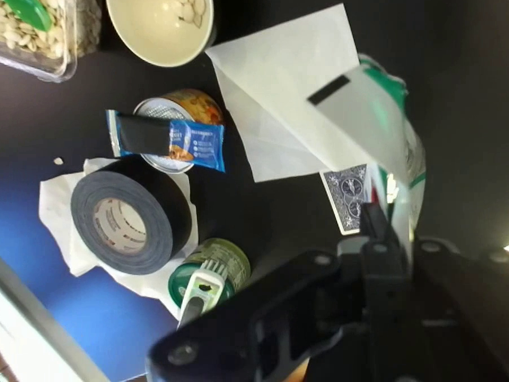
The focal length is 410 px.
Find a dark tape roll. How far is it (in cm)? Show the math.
Position in the image: (130, 206)
Edges: (92, 172), (171, 257)
Size in the image = sqrt((171 - 92)**2 + (257 - 172)**2) = 116 px
Real size ~ 14.6 cm
Distance from the camera = focal length * real size / size in the image = 410 * 14.6 / 116 = 51.6 cm
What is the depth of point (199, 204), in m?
0.56
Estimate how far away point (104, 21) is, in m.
0.48
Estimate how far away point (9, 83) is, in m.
0.56
